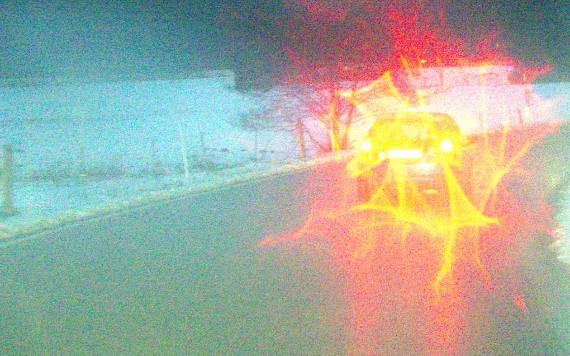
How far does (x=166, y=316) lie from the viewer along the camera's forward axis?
11.9 meters

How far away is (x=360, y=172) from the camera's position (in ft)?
79.6

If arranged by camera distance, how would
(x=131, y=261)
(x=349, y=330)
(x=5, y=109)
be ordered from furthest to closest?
(x=5, y=109), (x=131, y=261), (x=349, y=330)

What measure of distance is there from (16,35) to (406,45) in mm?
47690

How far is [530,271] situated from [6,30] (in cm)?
731

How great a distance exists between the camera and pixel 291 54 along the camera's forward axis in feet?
229

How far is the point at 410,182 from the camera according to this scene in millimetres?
24075

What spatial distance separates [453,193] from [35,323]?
13542mm

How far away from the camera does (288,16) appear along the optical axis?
66.7m

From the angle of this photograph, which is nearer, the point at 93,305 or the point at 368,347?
the point at 368,347

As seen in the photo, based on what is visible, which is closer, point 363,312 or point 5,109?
point 363,312

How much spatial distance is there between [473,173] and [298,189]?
273 cm

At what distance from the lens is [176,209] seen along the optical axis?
23817 millimetres

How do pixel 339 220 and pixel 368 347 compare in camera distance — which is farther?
pixel 339 220

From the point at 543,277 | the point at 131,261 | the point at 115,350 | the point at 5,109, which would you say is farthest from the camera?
the point at 5,109

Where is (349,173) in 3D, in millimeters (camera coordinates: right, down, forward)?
(1003, -72, 24235)

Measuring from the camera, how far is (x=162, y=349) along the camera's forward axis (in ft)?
33.4

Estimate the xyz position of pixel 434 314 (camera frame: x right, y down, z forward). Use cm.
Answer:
(115, 104, 1193)

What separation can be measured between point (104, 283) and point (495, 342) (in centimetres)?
439

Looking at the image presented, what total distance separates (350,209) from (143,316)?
12.6 metres

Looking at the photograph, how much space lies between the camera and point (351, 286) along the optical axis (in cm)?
1433

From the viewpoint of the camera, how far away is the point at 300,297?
514 inches

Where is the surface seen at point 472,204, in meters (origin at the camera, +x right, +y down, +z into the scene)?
(2.94, 0.41, 24.30)
